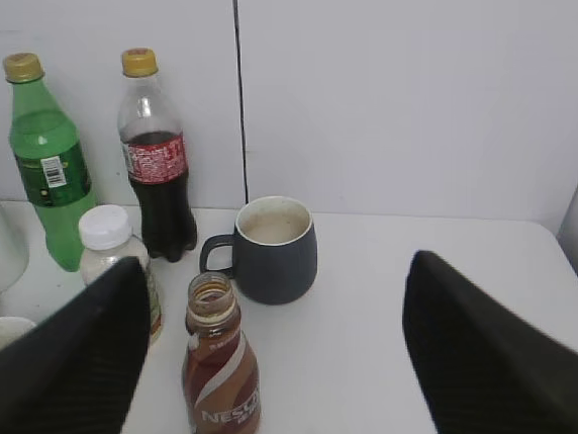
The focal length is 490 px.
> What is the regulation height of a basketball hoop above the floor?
10 feet (about 3.05 metres)
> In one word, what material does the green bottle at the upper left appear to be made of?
Plastic
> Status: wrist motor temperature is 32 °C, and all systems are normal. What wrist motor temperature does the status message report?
The reported wrist motor temperature is 32 °C.
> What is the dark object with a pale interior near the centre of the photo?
It is a mug.
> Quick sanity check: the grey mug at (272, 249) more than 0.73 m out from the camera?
No
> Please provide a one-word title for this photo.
Drinks
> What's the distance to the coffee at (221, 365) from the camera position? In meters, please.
0.335 m
